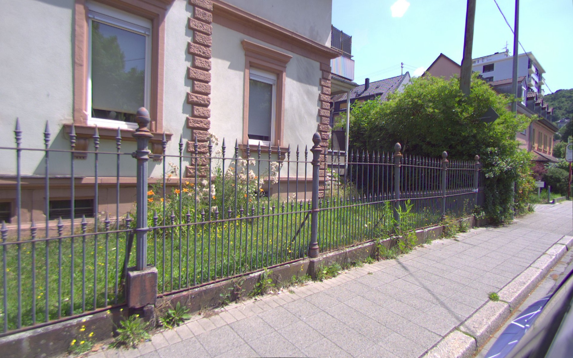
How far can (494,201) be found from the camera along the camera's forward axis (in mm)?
8108

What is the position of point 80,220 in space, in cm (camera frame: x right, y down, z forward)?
(-324, 69, 475)

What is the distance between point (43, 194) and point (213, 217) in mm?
2526

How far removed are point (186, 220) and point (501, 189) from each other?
8775 mm

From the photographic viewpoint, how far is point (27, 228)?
433 cm

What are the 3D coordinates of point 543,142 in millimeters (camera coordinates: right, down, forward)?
(29578, -3583, 33669)

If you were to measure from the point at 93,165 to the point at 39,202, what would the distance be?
872 mm

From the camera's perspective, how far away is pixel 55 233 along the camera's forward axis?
454 cm

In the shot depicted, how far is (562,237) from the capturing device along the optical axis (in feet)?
22.5

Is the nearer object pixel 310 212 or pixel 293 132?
pixel 310 212

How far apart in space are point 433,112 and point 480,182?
7.69 ft

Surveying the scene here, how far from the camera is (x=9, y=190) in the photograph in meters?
4.23

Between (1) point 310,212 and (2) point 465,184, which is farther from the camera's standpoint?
(2) point 465,184

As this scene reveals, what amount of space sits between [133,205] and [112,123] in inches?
57.2

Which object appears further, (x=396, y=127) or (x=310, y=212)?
(x=396, y=127)

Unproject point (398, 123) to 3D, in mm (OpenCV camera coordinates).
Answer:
(3960, -1712, 10088)

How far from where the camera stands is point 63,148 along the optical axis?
2.00m

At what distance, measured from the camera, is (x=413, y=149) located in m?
10.7

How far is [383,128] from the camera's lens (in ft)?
37.0

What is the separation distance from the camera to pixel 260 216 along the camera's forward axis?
5.79 meters

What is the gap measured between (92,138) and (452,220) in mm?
7153

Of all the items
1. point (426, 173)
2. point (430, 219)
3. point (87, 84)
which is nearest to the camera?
point (87, 84)

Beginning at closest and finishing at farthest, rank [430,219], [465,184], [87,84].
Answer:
[87,84] < [430,219] < [465,184]
